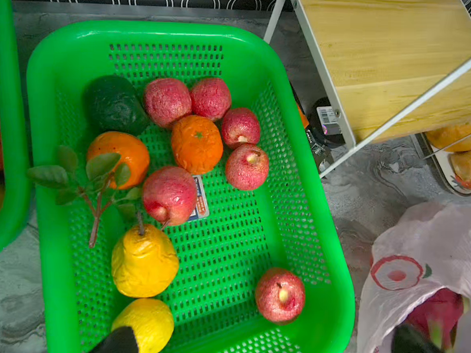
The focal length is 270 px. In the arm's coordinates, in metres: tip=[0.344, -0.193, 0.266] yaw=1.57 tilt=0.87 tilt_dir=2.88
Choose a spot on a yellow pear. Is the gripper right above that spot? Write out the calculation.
Yellow pear: at (143, 260)
Where the gripper would land: (200, 313)
Offset right in the image ≈ -0.062 m
Offset up in the image ≈ 0.046 m
Image right, in the arm's axes = (cos(yaw), sin(yaw)) = (cos(1.57), sin(1.57)) = (0.001, 1.000)
Image up, in the arm's axes = (-sin(yaw), cos(yaw)) = (-1.000, 0.001)
Move = offset right × image right + offset up × image up = -0.062 × (0.001, 1.000) + 0.046 × (-1.000, 0.001) = (-0.046, -0.062) m
Goal = tip + move = (0.344, -0.193) + (-0.046, -0.062) = (0.298, -0.255) m
Distance to move = √((-0.046)² + (-0.062)²) = 0.077 m
Lined up (within 0.02 m)? 0.077 ≥ 0.02, so no
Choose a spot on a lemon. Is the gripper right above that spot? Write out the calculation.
Lemon: at (148, 324)
Where the gripper would land: (200, 313)
Offset right in the image ≈ -0.053 m
Offset up in the image ≈ -0.006 m
Image right, in the arm's axes = (cos(yaw), sin(yaw)) = (cos(1.57), sin(1.57)) = (0.001, 1.000)
Image up, in the arm's axes = (-sin(yaw), cos(yaw)) = (-1.000, 0.001)
Move = offset right × image right + offset up × image up = -0.053 × (0.001, 1.000) + (-0.006) × (-1.000, 0.001) = (0.006, -0.053) m
Goal = tip + move = (0.344, -0.193) + (0.006, -0.053) = (0.350, -0.246) m
Distance to move = √(0.006² + (-0.053)²) = 0.053 m
Lined up (within 0.02 m)? 0.053 ≥ 0.02, so no
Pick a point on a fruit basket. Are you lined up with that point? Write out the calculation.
Fruit basket: at (338, 256)
Where the gripper would land: (200, 313)
Offset right in the image ≈ 0.133 m
Offset up in the image ≈ 0.054 m
Image right, in the arm's axes = (cos(yaw), sin(yaw)) = (cos(1.57), sin(1.57)) = (0.001, 1.000)
Image up, in the arm's axes = (-sin(yaw), cos(yaw)) = (-1.000, 0.001)
Move = offset right × image right + offset up × image up = 0.133 × (0.001, 1.000) + 0.054 × (-1.000, 0.001) = (-0.054, 0.133) m
Goal = tip + move = (0.344, -0.193) + (-0.054, 0.133) = (0.290, -0.060) m
Distance to move = √((-0.054)² + 0.133²) = 0.144 m
Lined up (within 0.02 m)? 0.144 ≥ 0.02, so no
